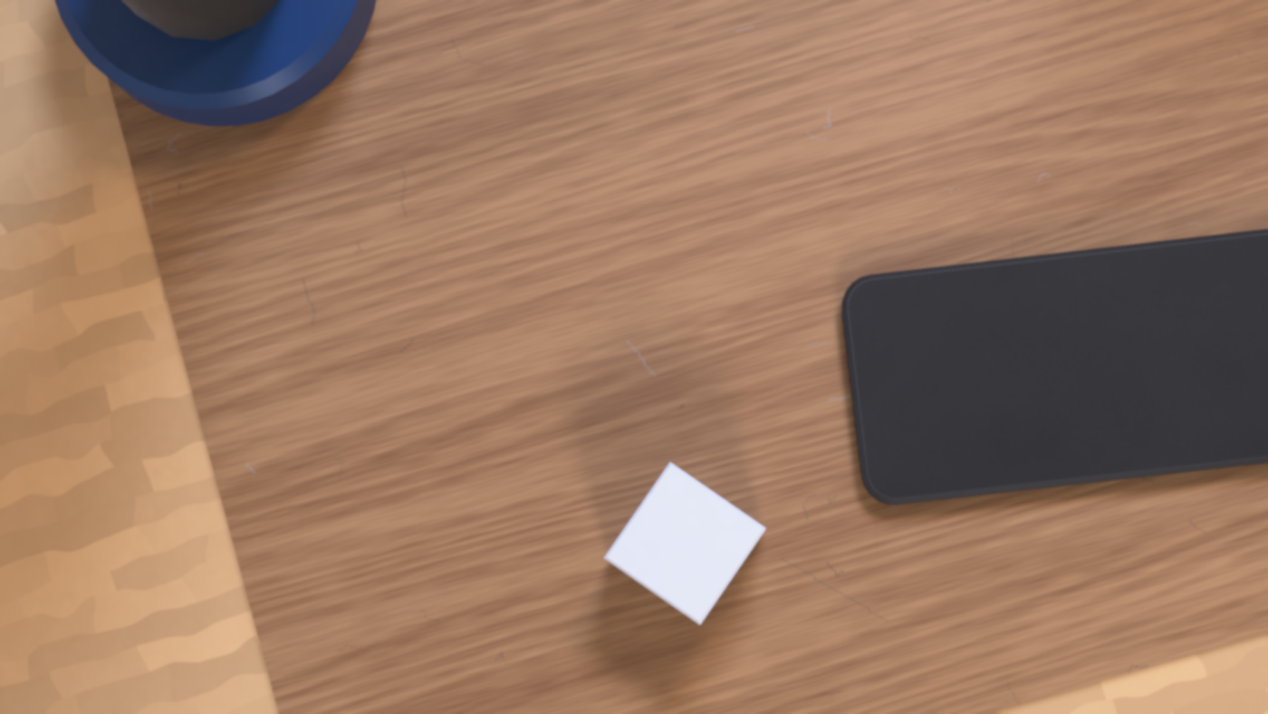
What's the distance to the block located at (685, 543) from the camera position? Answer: I'd estimate 72.4 centimeters.
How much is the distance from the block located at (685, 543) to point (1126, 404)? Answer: Looks like 14.1 centimeters.
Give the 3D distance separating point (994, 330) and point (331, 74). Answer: It comes to 21.7 centimeters.
